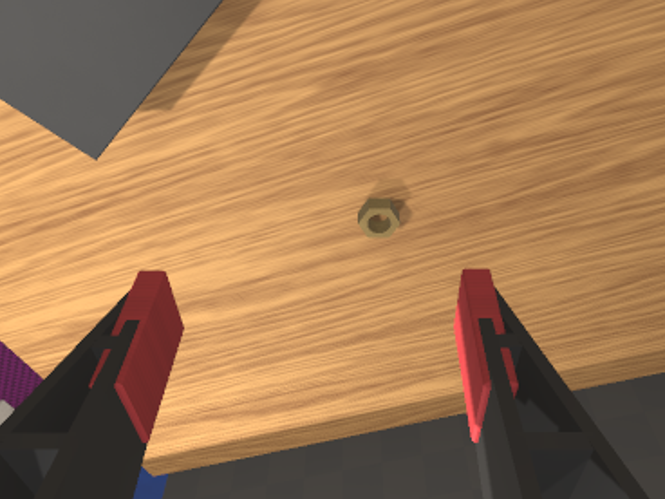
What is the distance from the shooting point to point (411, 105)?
34.5 centimetres

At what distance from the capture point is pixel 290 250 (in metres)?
0.425

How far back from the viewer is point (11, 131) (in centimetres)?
36.5

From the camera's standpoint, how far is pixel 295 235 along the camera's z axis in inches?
16.37

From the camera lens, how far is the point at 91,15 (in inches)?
10.09

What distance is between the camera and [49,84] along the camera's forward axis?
0.915 ft

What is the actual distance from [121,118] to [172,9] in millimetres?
66

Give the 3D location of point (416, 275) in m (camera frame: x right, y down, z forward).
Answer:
(0.067, 0.020, 0.439)

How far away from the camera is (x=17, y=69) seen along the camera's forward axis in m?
0.274

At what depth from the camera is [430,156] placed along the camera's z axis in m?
0.369

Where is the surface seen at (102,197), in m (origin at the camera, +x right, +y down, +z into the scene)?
(-0.160, -0.036, 0.397)

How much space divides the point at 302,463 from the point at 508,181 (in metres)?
0.410
